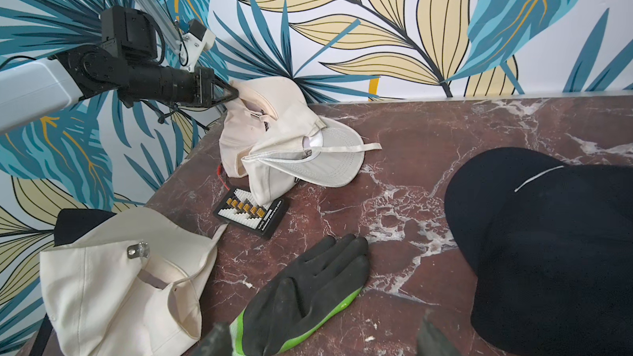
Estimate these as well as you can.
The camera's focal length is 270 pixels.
The cream baseball cap located at 124,282, left or right of the fingertips, and how much? Roughly is fine.
Answer: Left 11 inches.
Could you estimate how far the dark cap located at 582,244 is from the fingertips of the gripper? Roughly is fine.
Answer: 8 inches.
How far into the scene is the cream baseball cap located at 124,282, counting from the camera? Roughly is fine.
Answer: 14 inches.
Project the fingertip-to-glove vector onto the approach axis: how long is it? Roughly is fine.
Answer: 7 inches.
